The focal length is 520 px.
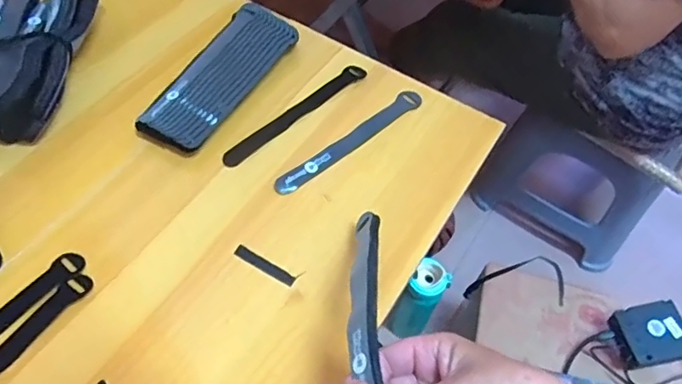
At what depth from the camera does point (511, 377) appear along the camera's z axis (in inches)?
12.22

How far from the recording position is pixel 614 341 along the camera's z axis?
695 mm

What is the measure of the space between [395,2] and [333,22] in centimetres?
36.9

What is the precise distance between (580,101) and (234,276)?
1.868 ft

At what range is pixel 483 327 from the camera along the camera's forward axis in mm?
745

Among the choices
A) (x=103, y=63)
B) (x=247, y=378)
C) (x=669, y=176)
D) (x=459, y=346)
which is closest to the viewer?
(x=459, y=346)

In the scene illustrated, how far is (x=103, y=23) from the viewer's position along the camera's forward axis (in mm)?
623

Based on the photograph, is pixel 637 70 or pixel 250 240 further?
pixel 637 70

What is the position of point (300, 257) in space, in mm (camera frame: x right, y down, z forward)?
(-36, 59, 469)

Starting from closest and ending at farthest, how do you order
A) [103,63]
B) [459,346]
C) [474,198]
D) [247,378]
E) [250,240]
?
1. [459,346]
2. [247,378]
3. [250,240]
4. [103,63]
5. [474,198]

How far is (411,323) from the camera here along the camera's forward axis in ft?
2.966

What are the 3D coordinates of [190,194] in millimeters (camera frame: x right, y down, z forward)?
(-146, 2, 503)

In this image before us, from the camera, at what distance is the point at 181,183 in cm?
51.0

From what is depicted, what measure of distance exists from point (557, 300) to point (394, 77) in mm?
408

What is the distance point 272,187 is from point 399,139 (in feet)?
0.494

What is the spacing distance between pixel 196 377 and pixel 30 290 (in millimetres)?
164

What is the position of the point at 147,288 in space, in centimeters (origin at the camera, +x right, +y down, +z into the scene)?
(-16.6, 8.3, 44.4)

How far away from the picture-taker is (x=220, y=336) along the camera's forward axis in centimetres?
43.1

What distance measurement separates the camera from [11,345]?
1.364 feet

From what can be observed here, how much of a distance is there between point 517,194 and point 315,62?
593 millimetres

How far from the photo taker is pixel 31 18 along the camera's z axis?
57.8 cm

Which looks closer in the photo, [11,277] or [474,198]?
[11,277]

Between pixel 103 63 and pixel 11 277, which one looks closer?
pixel 11 277
